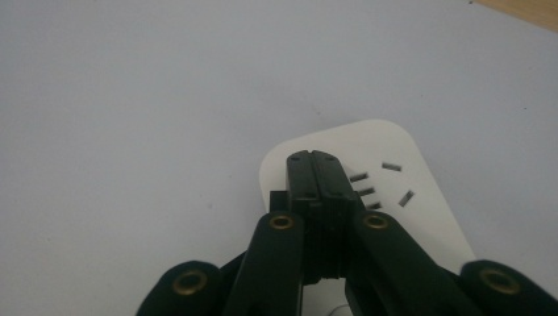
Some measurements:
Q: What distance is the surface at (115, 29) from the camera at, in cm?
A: Roughly 19.8 centimeters
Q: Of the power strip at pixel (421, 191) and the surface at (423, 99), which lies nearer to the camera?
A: The power strip at pixel (421, 191)
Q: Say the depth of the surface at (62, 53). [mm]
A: Roughly 190 millimeters
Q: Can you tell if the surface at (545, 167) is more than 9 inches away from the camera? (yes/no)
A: No
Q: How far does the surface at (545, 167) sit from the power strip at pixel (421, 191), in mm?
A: Roughly 90 millimeters
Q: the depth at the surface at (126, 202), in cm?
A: Roughly 14.5 centimeters
